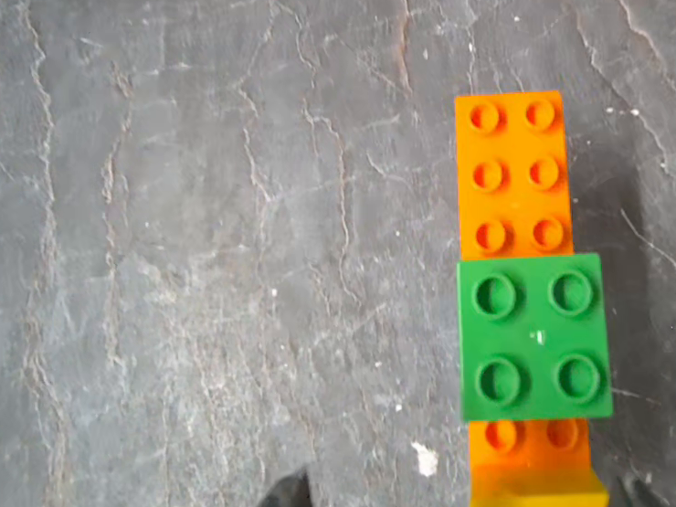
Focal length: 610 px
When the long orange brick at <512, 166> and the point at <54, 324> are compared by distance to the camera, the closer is the long orange brick at <512, 166>.
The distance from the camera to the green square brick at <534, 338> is 130 millimetres.
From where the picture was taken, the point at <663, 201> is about 212 millimetres away.
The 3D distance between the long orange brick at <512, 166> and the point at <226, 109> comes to 134 millimetres.
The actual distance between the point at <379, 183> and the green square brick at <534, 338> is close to 121 millimetres.
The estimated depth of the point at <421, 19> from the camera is 243 millimetres.
